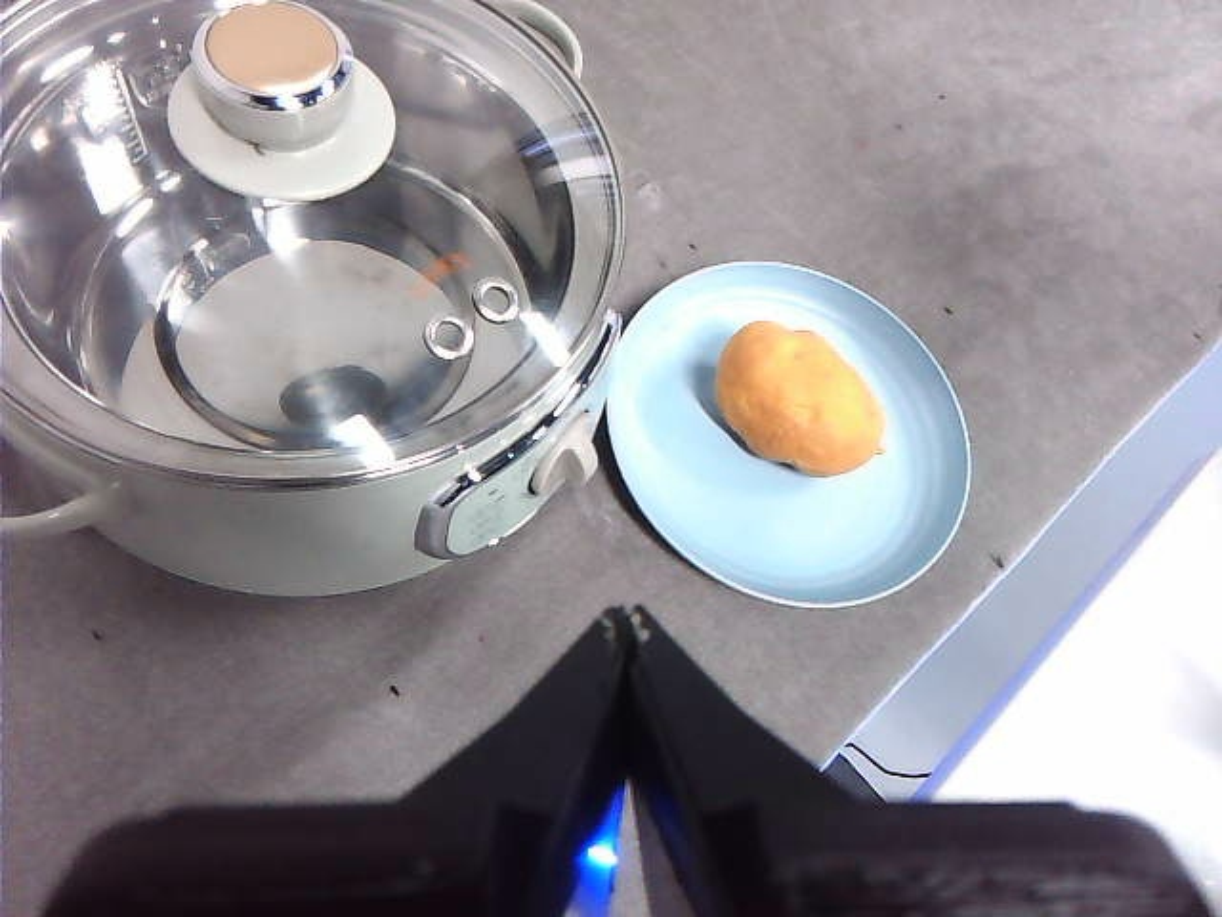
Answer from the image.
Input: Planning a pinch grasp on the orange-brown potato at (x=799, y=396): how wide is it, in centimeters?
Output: 6.5
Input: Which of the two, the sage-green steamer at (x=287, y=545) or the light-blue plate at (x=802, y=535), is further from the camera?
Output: light-blue plate
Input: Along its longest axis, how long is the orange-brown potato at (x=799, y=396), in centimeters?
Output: 9.2
